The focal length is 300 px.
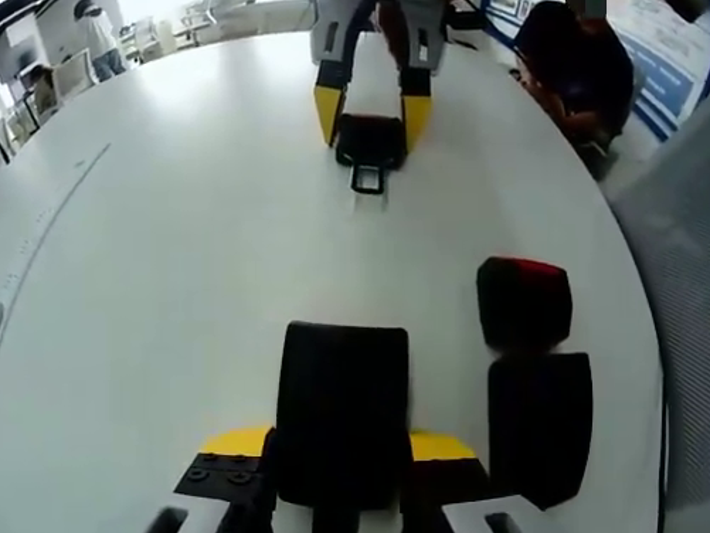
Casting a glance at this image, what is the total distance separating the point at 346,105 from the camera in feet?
0.899

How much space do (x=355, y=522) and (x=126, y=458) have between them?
120mm

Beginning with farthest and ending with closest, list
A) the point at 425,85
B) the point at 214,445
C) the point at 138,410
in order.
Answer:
1. the point at 425,85
2. the point at 138,410
3. the point at 214,445

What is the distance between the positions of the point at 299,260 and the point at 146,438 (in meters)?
0.131

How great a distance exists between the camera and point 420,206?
198 millimetres

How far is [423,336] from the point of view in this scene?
0.148 metres

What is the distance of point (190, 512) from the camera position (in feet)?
0.141

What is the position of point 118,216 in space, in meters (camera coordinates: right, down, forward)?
(-0.188, -0.045, 0.183)

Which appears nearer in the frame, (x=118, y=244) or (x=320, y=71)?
(x=118, y=244)

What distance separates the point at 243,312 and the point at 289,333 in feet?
0.166

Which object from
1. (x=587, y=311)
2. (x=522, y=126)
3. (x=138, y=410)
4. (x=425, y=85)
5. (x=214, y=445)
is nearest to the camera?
(x=214, y=445)

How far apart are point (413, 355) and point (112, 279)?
195 millimetres

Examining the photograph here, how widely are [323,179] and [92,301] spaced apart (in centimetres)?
18.5

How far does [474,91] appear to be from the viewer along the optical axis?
333 millimetres

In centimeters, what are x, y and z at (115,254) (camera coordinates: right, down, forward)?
(-17.0, -1.2, 16.4)

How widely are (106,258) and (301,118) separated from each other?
0.679 ft

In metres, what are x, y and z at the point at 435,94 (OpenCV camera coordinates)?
(0.100, -0.208, 0.310)

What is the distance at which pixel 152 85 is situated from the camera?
347mm

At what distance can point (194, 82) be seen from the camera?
0.327m

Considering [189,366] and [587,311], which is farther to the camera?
[587,311]

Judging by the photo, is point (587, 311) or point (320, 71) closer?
point (587, 311)

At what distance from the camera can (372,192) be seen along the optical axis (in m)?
0.199

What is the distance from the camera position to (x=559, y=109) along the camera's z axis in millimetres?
726
